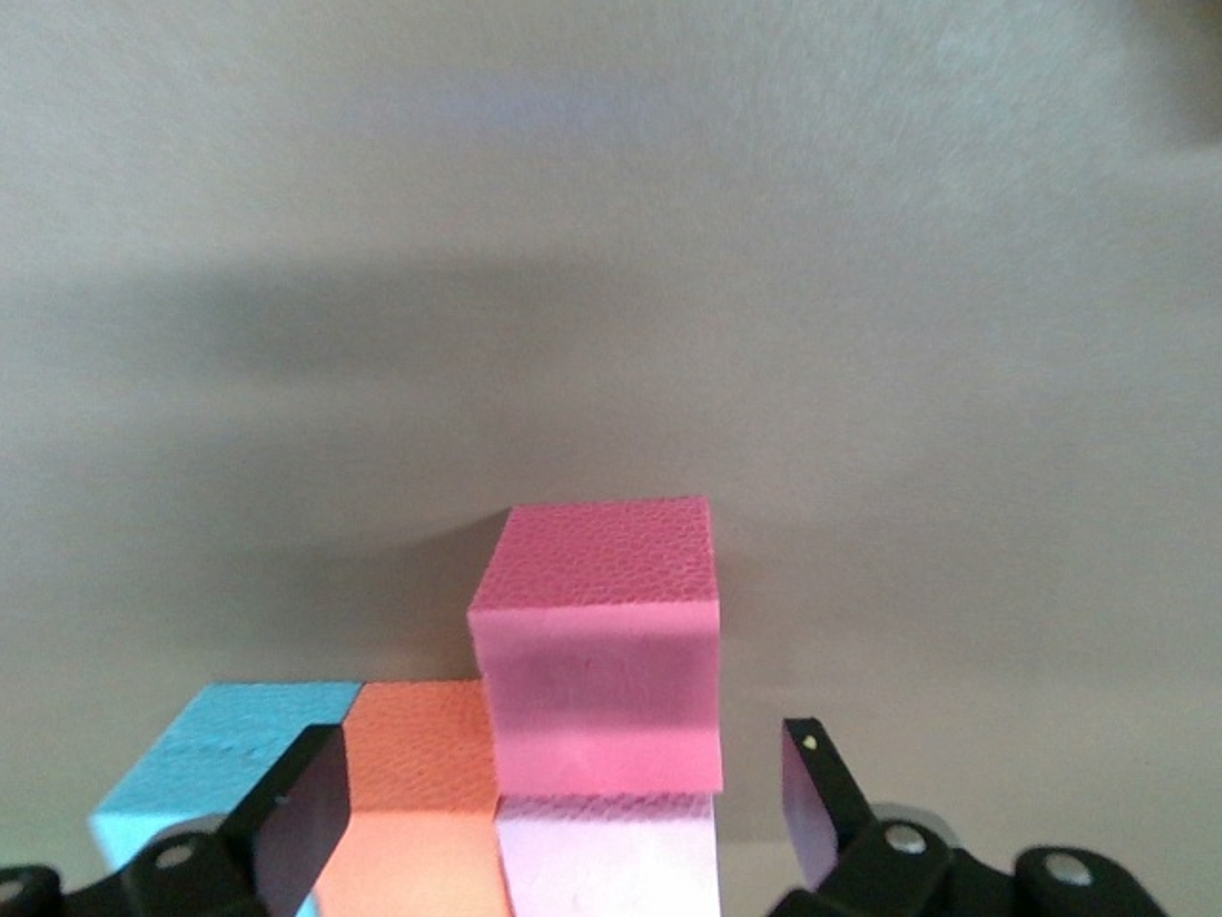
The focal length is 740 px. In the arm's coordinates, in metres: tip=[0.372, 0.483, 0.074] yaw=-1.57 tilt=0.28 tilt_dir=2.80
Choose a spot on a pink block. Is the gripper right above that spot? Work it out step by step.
Pink block: at (592, 619)
Going straight down, the gripper lands at: (576, 683)
Error right in the image: about 0.004 m
Error up in the image: about 0.019 m
Image right, in the arm's axes = (cos(yaw), sin(yaw)) = (cos(-1.57), sin(-1.57)) = (0.001, -1.000)
Image up, in the arm's axes = (-sin(yaw), cos(yaw)) = (1.000, 0.001)
Move = error right * image right + error up * image up = 0.004 * (0.001, -1.000) + 0.019 * (1.000, 0.001) = (0.019, -0.004) m
New position = tip + move = (0.372, 0.483) + (0.019, -0.004) = (0.391, 0.479) m
Length of the move = sqrt(0.019^2 + (-0.004)^2) = 0.019 m
Lined up (within 0.02 m)? 0.019 < 0.02, so yes
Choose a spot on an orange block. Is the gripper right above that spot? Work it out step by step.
Orange block: at (417, 854)
Going straight down, the gripper lands at: (576, 683)
Error right in the image: about -0.049 m
Error up in the image: about -0.066 m
Image right, in the arm's axes = (cos(yaw), sin(yaw)) = (cos(-1.57), sin(-1.57)) = (0.001, -1.000)
Image up, in the arm's axes = (-sin(yaw), cos(yaw)) = (1.000, 0.001)
Move = error right * image right + error up * image up = -0.049 * (0.001, -1.000) + (-0.066) * (1.000, 0.001) = (-0.066, 0.049) m
New position = tip + move = (0.372, 0.483) + (-0.066, 0.049) = (0.306, 0.532) m
Length of the move = sqrt((-0.066)^2 + 0.049^2) = 0.082 m
Lined up (within 0.02 m)? 0.082 >= 0.02, so no
